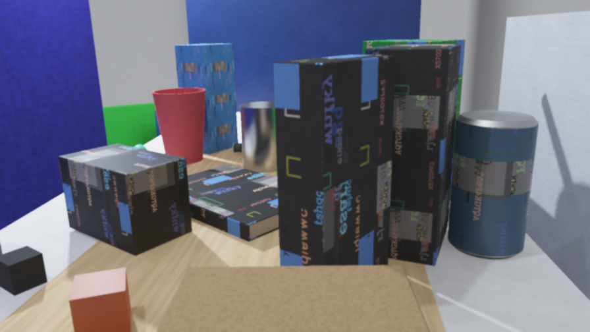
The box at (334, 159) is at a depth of 305 mm.
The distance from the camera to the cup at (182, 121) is 704 mm.
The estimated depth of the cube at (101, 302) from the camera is 304 mm.
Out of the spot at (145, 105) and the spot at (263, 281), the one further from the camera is the spot at (145, 105).
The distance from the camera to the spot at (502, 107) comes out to 1153 mm.
